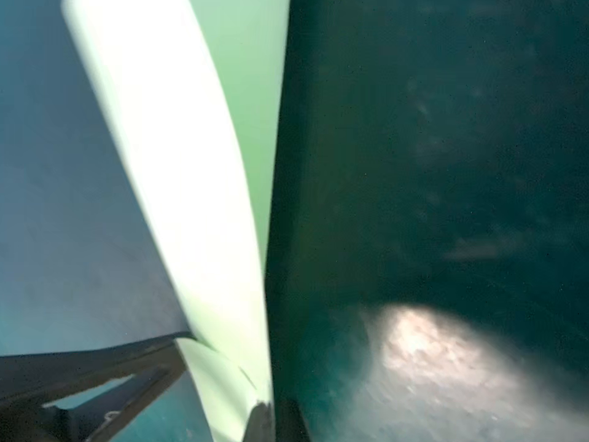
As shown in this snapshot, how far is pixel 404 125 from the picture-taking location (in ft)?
0.32

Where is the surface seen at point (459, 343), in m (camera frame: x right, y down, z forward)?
(0.040, 0.028, 0.108)

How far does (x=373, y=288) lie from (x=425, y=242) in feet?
0.07

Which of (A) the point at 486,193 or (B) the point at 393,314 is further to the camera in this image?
(B) the point at 393,314

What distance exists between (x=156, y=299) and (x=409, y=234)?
0.383 ft

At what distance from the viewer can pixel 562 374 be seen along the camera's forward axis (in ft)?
0.32

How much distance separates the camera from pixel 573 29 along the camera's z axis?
7.7 cm

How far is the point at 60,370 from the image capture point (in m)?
0.14

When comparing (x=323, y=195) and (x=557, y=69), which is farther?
(x=323, y=195)

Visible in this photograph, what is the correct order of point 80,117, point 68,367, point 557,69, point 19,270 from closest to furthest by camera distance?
point 557,69, point 68,367, point 80,117, point 19,270

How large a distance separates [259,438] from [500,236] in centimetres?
6.5

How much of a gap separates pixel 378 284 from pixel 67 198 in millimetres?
159

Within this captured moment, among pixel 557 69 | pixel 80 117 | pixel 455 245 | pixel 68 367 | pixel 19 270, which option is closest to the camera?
pixel 557 69

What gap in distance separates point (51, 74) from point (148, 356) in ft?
0.40

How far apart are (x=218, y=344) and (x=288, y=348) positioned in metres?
0.03

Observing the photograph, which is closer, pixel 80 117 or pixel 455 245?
pixel 455 245

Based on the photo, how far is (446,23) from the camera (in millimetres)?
87

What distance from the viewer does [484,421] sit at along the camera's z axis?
0.363 ft

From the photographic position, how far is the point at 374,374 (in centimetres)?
12.5

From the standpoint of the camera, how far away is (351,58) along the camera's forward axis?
100 mm

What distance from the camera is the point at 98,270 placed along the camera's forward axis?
198 millimetres

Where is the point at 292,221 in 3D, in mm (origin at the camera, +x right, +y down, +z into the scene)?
(-1, -1, 124)

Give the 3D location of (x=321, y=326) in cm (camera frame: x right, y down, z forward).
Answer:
(0.8, 3.0, 13.0)
